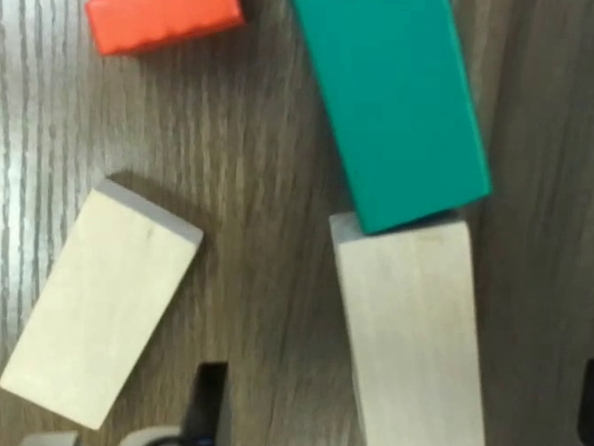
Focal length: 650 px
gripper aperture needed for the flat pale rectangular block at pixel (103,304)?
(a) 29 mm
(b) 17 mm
a
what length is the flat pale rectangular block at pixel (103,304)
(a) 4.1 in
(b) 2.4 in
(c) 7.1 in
b
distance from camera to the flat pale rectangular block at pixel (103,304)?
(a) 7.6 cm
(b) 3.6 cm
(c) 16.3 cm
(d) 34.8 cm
c
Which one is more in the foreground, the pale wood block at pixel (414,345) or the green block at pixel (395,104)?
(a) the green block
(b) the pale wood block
a
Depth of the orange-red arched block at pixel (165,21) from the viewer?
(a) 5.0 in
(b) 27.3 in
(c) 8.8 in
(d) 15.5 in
a
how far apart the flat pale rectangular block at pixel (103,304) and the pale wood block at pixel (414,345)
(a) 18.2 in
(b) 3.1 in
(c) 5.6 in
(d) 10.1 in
b
